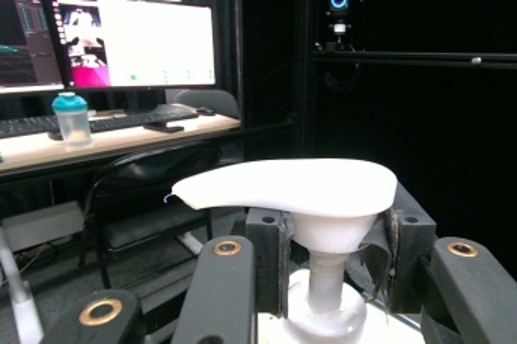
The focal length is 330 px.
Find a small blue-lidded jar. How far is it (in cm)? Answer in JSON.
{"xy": [73, 119], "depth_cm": 98.6}
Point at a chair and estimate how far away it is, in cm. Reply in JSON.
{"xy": [139, 199], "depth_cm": 129.9}
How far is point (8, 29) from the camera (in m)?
1.131
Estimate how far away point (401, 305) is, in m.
0.086
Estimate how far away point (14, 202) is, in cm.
156.7
